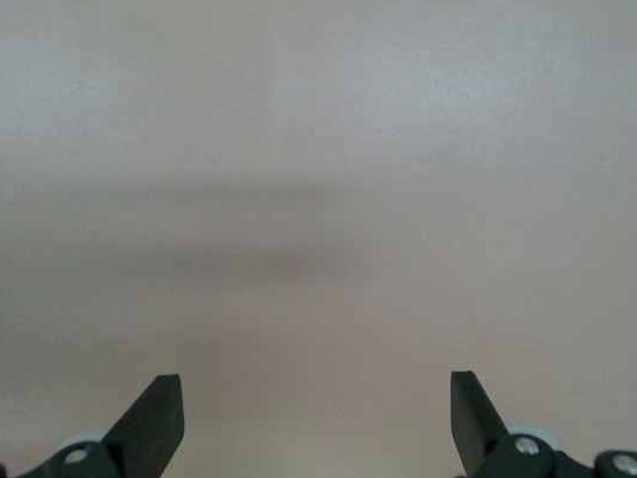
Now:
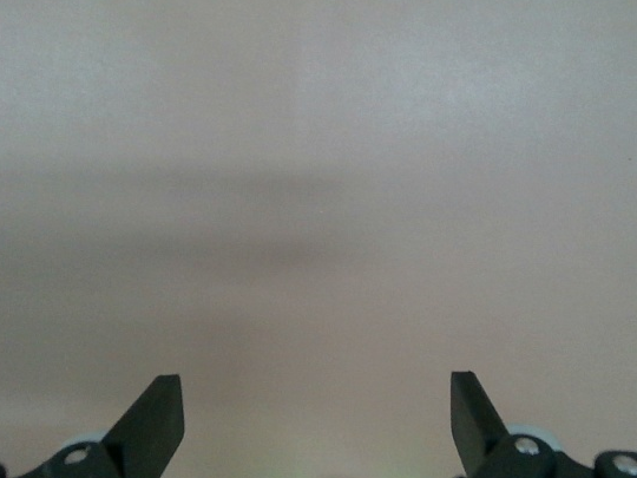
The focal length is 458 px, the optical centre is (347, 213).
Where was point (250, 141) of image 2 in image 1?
[227, 152]
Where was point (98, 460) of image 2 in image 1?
on the gripper
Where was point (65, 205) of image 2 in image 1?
[45, 223]
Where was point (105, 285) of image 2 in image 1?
[88, 300]
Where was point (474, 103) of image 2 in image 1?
[447, 107]
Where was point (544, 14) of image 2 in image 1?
[511, 18]
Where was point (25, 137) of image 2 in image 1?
[3, 156]
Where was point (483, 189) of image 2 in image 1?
[459, 192]
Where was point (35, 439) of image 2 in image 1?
[23, 459]
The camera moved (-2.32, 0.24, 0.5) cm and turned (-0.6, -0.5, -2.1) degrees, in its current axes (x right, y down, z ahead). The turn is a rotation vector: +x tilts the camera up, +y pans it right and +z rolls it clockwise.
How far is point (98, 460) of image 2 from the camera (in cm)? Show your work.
Same point in image 1: it moves with the camera, so can't triangulate
Estimated depth ≈ 10.2 cm
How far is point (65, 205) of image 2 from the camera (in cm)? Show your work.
Same point in image 1: (45, 223)
Lens distortion: small
Corrected for the turn = (45, 223) rotated by (0.6, 0.5, 2.1) degrees = (51, 207)
Parallax in x = 51 − 65 = -14 px
Pixels from centre = 51 − 347 = -296 px
Depth = (focal length × move right − pixels from centre × move ahead) / parallax = (458 × (-2.32) − (-296) × 0.5) / (-14) = (-1062.56 − (-148)) / (-14) = -914.56 / (-14) = 65.3 cm
